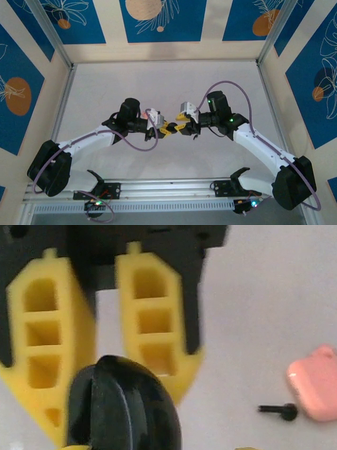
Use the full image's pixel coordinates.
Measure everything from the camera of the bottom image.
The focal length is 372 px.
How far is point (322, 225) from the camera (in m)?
0.49
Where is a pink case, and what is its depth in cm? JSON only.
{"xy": [320, 391], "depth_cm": 31.0}
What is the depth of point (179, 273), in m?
0.12
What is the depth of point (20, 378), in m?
0.12
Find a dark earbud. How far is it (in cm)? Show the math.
Location: (279, 410)
Opposite edges: (259, 412), (297, 412)
Apparent span = 297 - 259 = 38 px
Actual span ≈ 3.2 cm
Distance = focal length · actual span / apparent span = 372 · 3.2 / 38 = 31.3 cm
